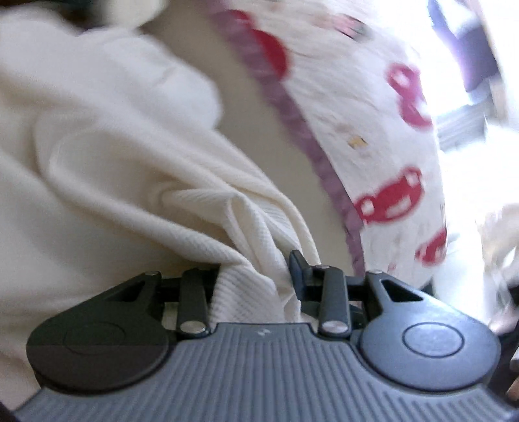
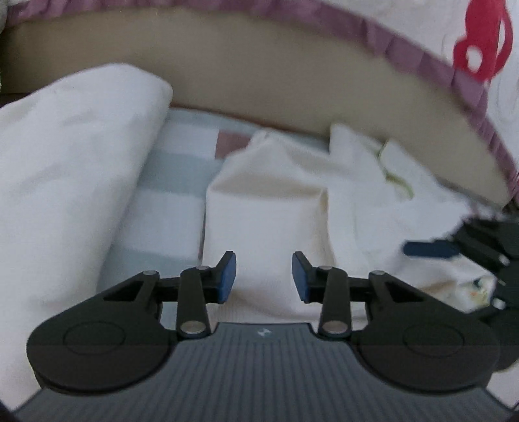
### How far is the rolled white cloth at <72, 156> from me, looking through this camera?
5.5 inches

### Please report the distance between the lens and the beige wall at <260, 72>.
10.8 inches

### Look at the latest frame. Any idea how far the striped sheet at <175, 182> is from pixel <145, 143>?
2.0 inches

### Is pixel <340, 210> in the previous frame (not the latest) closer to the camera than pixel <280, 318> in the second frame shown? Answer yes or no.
no

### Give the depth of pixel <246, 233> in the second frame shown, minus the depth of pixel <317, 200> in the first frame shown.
-19.1 inches

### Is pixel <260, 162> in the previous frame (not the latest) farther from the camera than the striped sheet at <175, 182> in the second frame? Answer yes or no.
yes

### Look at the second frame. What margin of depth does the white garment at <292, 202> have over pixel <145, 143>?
1.6 inches

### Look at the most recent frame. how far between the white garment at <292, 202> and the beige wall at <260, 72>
6.6 inches

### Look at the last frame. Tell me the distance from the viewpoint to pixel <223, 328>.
2.4 inches

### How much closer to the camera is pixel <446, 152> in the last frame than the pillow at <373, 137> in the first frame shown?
7.9 inches

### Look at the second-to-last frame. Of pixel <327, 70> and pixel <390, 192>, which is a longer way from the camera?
pixel <390, 192>

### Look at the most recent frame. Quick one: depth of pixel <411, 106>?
11.7 inches

